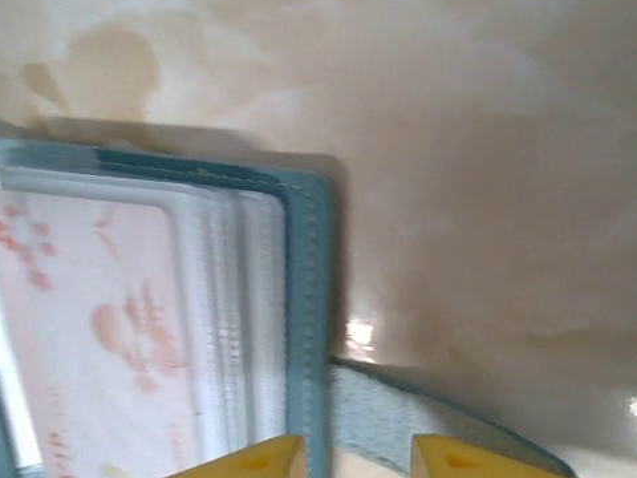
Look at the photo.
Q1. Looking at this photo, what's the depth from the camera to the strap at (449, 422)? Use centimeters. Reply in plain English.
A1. The strap at (449, 422) sits 10 cm from the camera.

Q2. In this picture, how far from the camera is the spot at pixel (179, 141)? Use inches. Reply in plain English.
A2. In camera coordinates, the spot at pixel (179, 141) has a depth of 4 in.

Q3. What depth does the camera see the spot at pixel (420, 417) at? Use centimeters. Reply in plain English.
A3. Relative to the camera, the spot at pixel (420, 417) sits at a depth of 10 cm.

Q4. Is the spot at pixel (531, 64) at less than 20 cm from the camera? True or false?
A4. true

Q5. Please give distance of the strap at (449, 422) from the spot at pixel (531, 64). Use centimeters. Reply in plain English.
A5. The distance from the strap at (449, 422) to the spot at pixel (531, 64) is 7 cm.

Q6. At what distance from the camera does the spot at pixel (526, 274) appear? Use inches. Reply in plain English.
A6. The depth of the spot at pixel (526, 274) is 4 in.

